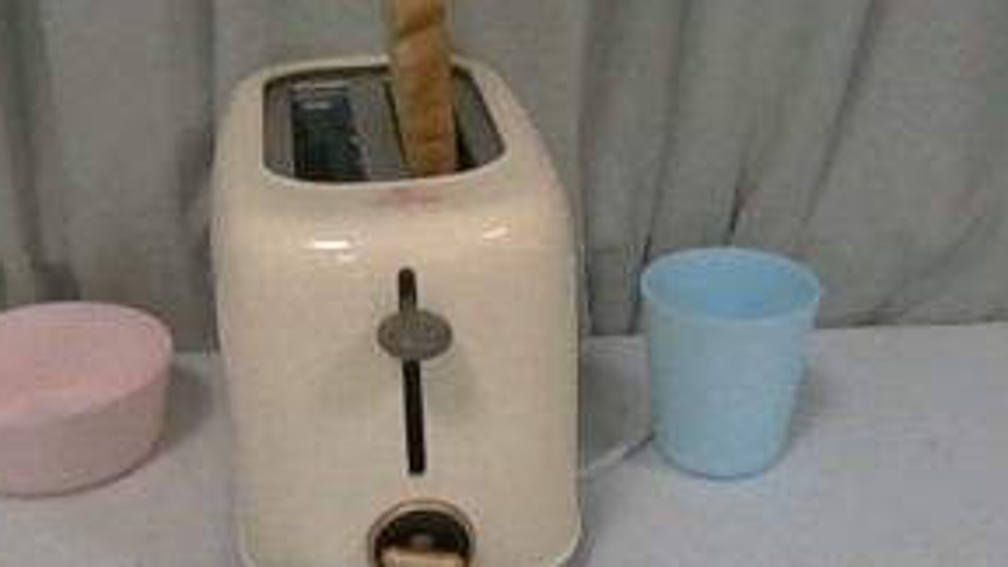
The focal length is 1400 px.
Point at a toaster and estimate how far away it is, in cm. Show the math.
Location: (393, 306)
Edge pixels: (219, 328), (576, 323)
Size in pixels = √((576 - 219)² + (328 - 323)²) = 357 px
Actual size ≈ 12.6 cm
Depth = focal length · actual size / size in pixels = 1400 · 12.6 / 357 = 49.4 cm
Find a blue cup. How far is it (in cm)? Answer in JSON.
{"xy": [757, 358], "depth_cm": 57.7}
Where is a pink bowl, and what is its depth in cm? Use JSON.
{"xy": [43, 362], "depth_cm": 67.5}
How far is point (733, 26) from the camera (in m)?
0.63
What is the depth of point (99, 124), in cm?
63.6
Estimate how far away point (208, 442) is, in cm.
65.4
